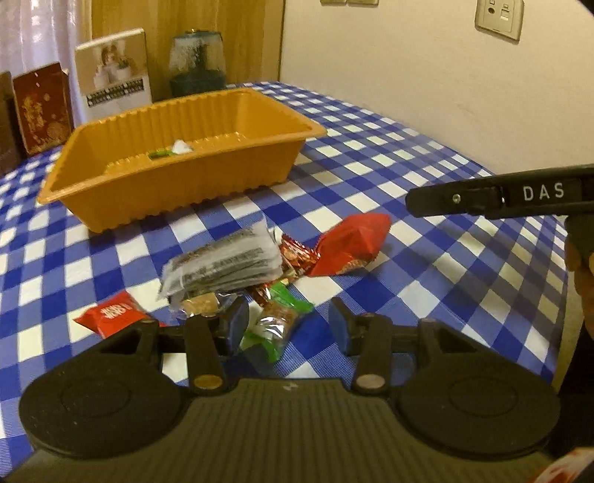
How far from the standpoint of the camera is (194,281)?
164 millimetres

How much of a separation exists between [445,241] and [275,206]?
17.1 centimetres

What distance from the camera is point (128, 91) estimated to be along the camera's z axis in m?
0.386

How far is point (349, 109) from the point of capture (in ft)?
1.783

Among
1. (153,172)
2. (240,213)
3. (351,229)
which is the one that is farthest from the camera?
(240,213)

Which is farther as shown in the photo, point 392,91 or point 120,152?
point 392,91

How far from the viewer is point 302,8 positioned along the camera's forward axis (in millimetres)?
544

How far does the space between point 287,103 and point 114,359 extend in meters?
0.577

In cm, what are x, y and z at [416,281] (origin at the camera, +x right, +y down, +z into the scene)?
(10.1, 3.7, 20.1)

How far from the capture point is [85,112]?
0.359 meters

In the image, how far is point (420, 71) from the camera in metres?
0.419

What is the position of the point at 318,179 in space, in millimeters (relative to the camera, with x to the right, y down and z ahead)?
(33, -63, 308)

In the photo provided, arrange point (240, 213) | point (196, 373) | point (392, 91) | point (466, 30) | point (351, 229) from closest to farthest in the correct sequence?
point (196, 373), point (351, 229), point (240, 213), point (466, 30), point (392, 91)

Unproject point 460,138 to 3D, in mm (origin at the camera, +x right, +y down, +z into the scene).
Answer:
(315, -178, 415)

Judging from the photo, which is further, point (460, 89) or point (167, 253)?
point (460, 89)

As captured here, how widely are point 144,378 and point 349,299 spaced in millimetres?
153

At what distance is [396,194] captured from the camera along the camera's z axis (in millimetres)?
297

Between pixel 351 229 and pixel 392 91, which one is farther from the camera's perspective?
pixel 392 91

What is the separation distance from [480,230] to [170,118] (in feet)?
1.391

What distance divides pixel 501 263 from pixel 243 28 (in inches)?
29.18

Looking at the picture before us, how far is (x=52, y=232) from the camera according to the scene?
0.213 metres

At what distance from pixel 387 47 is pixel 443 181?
32.7 centimetres

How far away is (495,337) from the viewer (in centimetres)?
15.7
